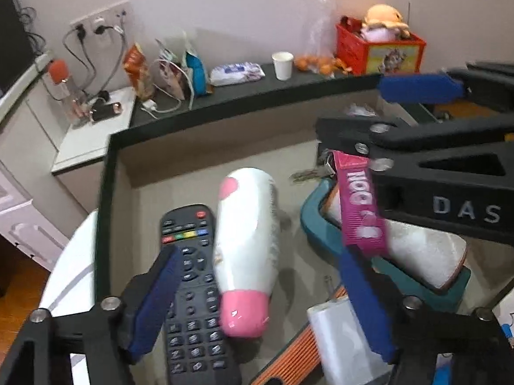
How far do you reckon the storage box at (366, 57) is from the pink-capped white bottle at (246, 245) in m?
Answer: 0.937
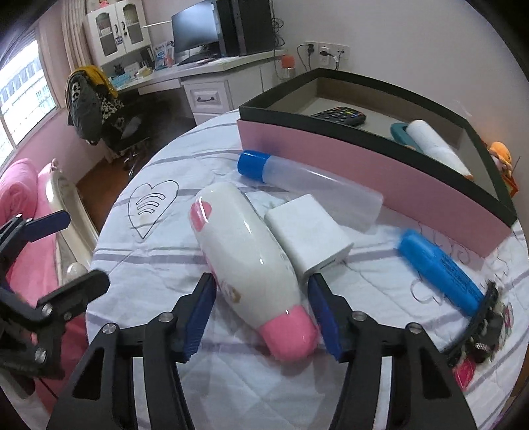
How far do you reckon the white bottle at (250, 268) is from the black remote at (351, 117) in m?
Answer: 0.232
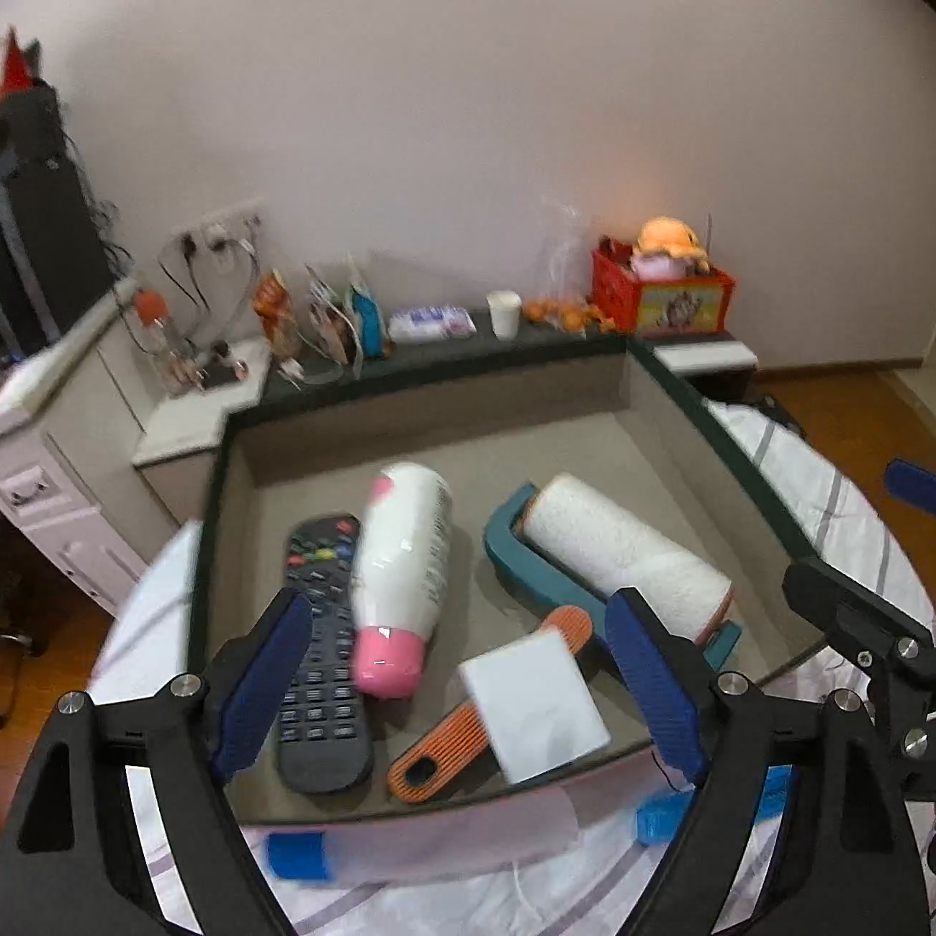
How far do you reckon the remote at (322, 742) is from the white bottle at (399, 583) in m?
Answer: 0.077
